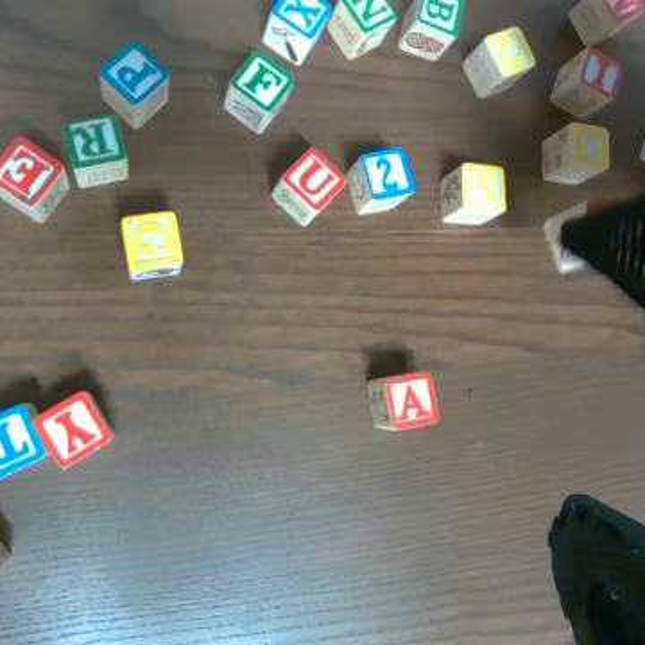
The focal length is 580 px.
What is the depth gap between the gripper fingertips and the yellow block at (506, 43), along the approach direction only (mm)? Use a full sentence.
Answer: The fingertips would come level with the yellow block at (506, 43) after a forward move of 358 mm.
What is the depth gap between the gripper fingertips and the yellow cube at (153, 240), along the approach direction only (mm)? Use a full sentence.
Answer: The fingertips would come level with the yellow cube at (153, 240) after a forward move of 237 mm.
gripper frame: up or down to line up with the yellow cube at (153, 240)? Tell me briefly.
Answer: The gripper should go down.
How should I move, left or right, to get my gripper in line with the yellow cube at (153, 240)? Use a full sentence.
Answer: In this image, the yellow cube at (153, 240) sits on the gripper's left.
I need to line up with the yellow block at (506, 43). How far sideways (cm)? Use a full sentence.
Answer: For the fingers to line up with the yellow block at (506, 43), the hand should shift 16.2 cm to the right.
